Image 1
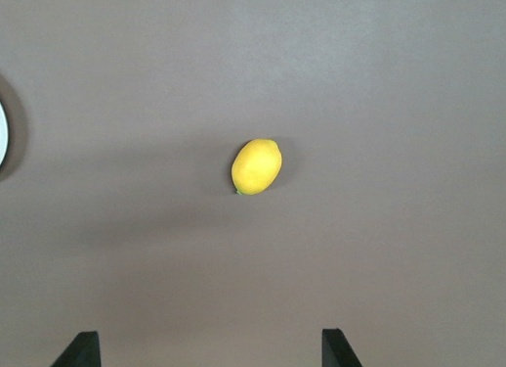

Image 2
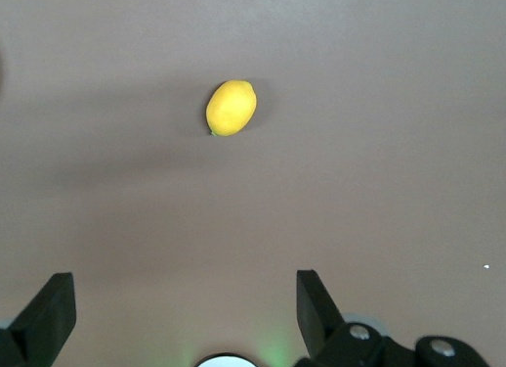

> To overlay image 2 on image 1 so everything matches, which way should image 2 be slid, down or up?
down
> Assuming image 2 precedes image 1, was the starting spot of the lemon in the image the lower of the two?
no
